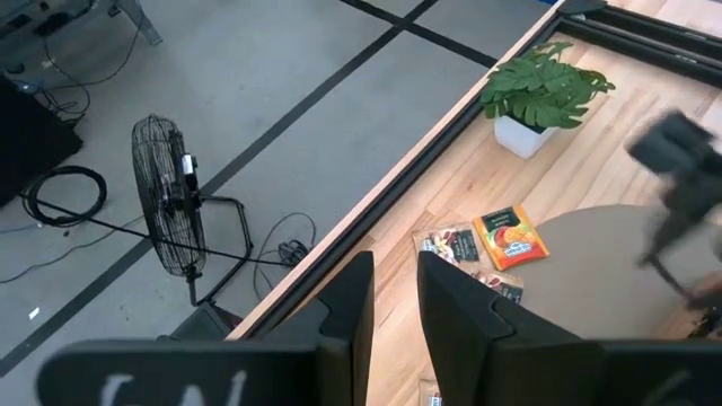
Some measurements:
**Question:** Say the depth of the spot at pixel 626,100.
a. 76 cm b. 53 cm
**Answer:** b

**Question:** Camera-to-spot at pixel 102,227 range?
a. 493 cm b. 161 cm c. 282 cm d. 92 cm
**Answer:** b

**Question:** Distance of the spot at pixel 59,33 relative to the spot at pixel 102,227?
a. 23 cm b. 42 cm c. 75 cm d. 135 cm
**Answer:** d

